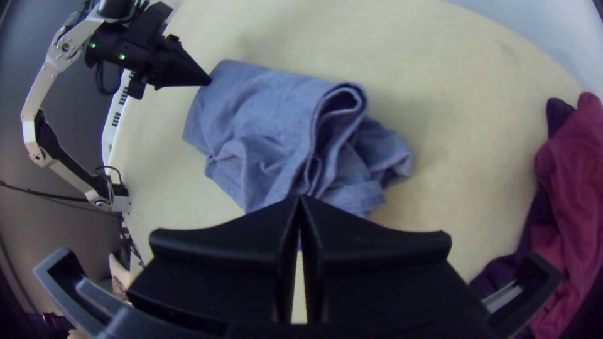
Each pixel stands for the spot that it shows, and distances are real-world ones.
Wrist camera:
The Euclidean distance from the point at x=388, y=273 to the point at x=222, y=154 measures 242 millimetres.
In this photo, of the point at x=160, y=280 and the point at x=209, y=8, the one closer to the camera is the point at x=160, y=280.
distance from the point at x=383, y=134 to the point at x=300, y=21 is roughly 221 millimetres
